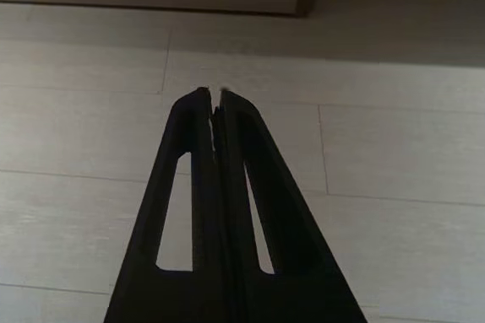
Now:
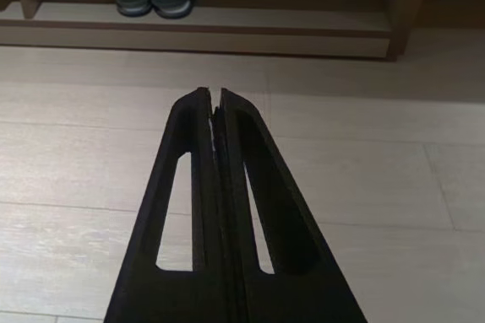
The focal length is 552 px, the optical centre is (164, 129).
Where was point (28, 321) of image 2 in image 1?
out of view
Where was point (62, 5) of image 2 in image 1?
out of view
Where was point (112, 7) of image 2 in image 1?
out of view
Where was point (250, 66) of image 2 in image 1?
[154, 21]
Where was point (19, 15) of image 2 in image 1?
out of view
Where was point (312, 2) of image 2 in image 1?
out of view
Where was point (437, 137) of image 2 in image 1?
[331, 98]
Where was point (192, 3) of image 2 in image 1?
out of view
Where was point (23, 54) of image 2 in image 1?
out of view
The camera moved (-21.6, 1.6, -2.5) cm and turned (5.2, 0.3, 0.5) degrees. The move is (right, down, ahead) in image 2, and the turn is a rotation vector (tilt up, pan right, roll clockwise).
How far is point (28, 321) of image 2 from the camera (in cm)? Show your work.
Match in image 1: out of view, so can't triangulate
Depth ≈ 78.7 cm
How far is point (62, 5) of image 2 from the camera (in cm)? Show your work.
Match in image 1: out of view, so can't triangulate
Depth ≈ 124.9 cm
